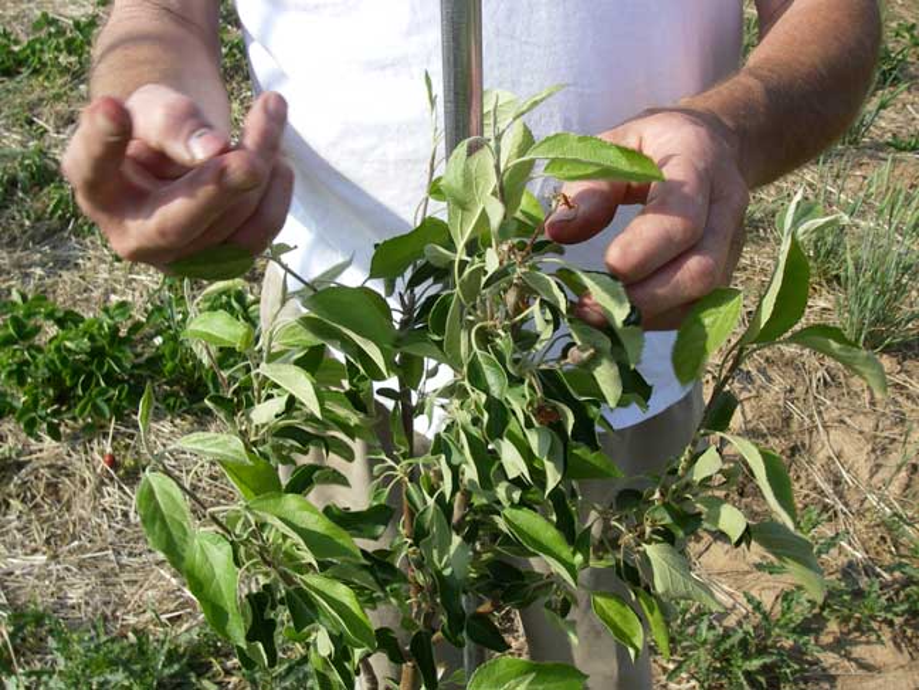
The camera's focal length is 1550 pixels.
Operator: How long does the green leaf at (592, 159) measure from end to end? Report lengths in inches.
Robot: 2.5 inches, roughly.
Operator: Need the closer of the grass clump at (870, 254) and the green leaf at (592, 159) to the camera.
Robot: The green leaf is closest.
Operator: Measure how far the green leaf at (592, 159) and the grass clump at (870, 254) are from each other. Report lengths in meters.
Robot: I'd say 1.497 meters.
